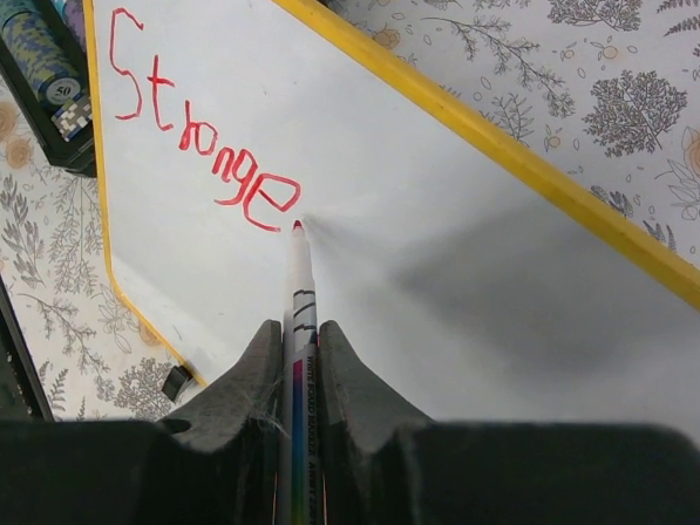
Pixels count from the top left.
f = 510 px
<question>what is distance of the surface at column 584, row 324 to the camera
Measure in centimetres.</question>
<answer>Around 14.6 centimetres</answer>
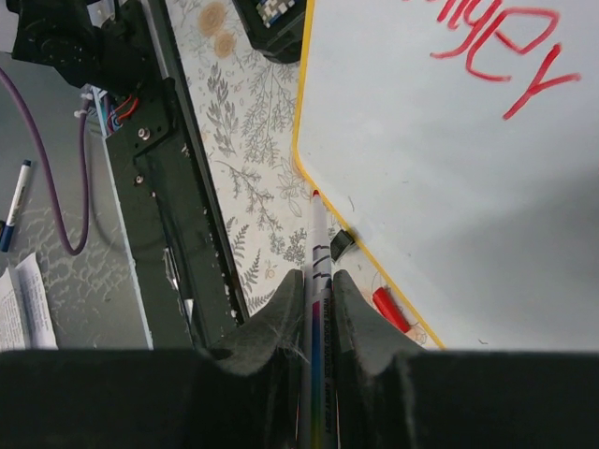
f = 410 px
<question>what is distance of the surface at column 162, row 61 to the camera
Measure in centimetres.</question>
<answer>Around 49.5 centimetres</answer>
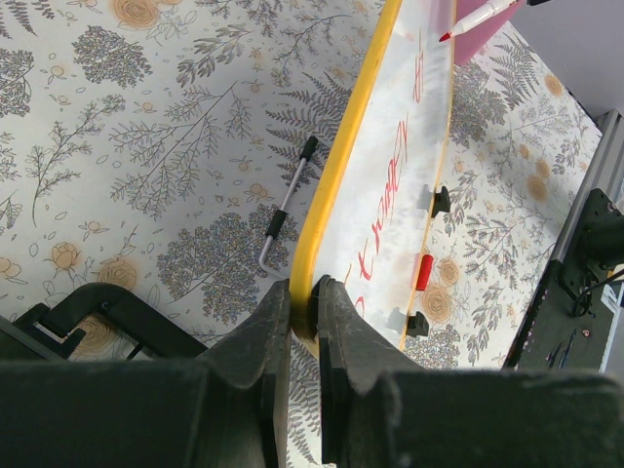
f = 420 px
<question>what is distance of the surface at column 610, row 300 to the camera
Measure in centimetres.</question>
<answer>Around 57.2 centimetres</answer>
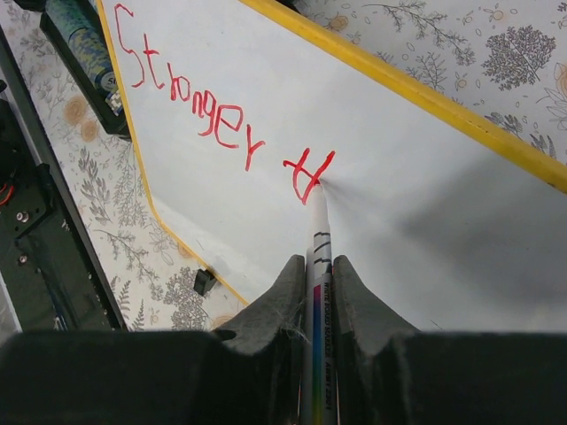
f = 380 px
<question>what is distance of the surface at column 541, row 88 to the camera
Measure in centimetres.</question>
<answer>Around 31.8 centimetres</answer>
